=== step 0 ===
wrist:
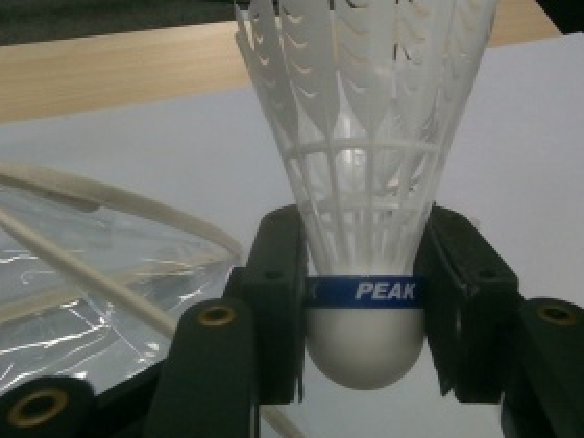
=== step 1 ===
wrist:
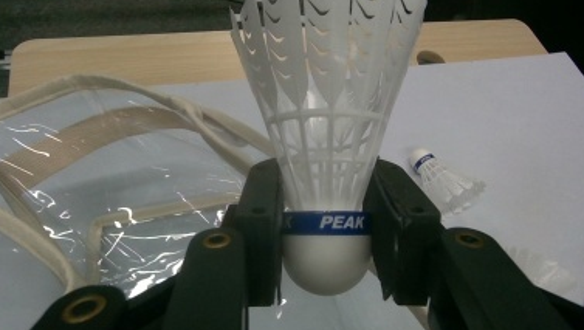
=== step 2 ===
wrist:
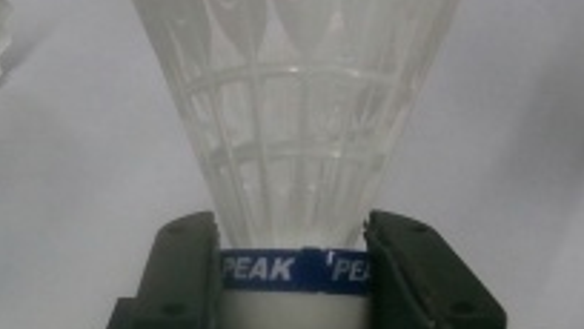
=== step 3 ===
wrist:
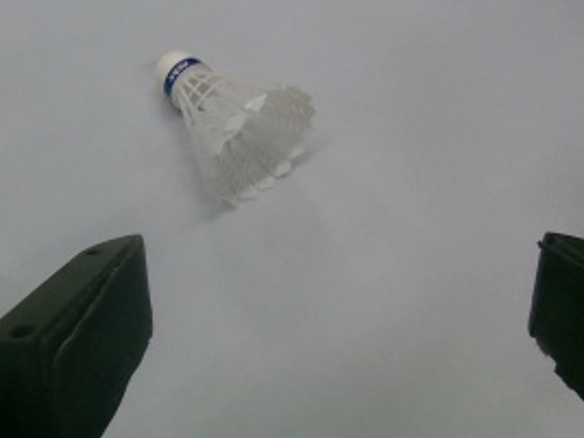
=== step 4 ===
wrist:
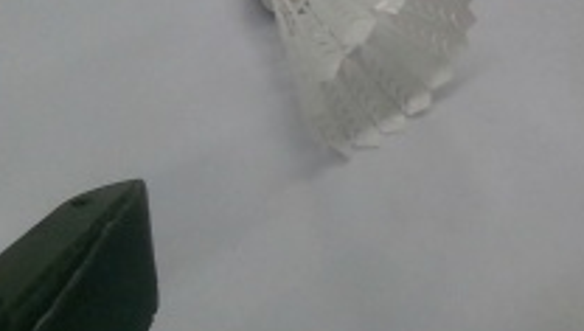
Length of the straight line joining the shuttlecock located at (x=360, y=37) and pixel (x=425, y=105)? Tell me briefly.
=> About 2.5 inches apart.
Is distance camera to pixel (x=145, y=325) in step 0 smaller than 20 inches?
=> yes
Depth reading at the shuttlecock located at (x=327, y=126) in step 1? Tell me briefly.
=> Maybe 3.0 inches.
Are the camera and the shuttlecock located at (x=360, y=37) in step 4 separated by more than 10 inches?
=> no
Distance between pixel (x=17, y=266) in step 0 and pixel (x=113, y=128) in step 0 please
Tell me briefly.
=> About 5.0 inches apart.
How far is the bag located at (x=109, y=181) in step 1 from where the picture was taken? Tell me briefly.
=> Maybe 12.4 inches.
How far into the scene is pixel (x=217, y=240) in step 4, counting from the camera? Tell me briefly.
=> 7.4 inches from the camera.
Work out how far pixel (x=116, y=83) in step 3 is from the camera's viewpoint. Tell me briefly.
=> Roughly 9.6 inches.
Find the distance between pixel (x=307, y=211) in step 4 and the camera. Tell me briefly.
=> The depth is 7.7 inches.
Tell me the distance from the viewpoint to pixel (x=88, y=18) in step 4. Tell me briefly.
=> 8.3 inches.
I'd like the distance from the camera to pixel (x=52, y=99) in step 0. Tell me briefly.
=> 15.3 inches from the camera.
